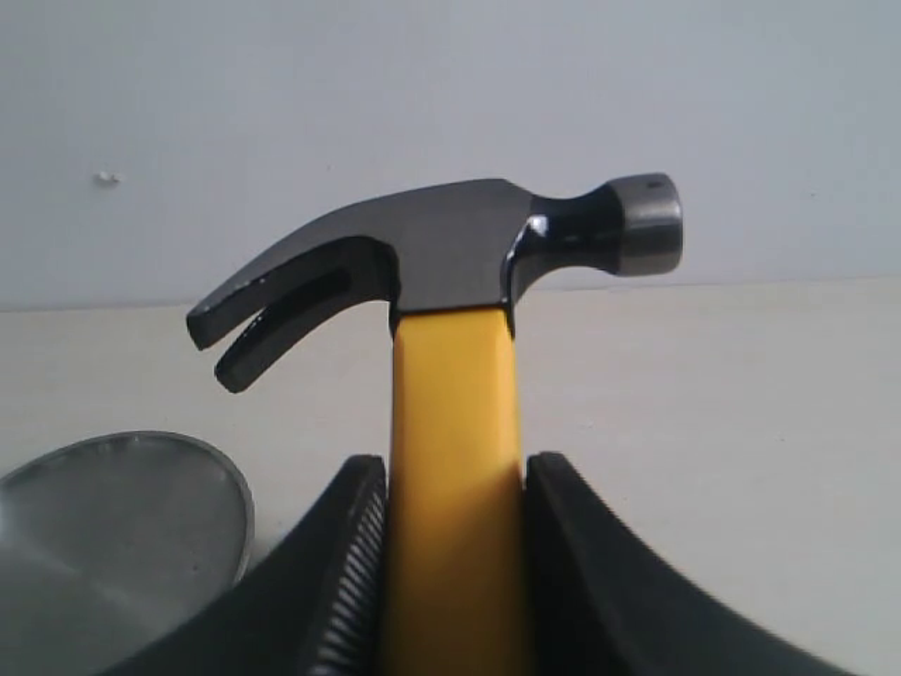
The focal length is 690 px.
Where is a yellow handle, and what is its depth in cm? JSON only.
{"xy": [455, 585], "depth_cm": 9.1}
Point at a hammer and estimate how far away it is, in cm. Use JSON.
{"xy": [452, 252], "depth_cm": 12.0}
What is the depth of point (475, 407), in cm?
10.4
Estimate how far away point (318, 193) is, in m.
0.565
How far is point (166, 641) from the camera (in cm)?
6.7
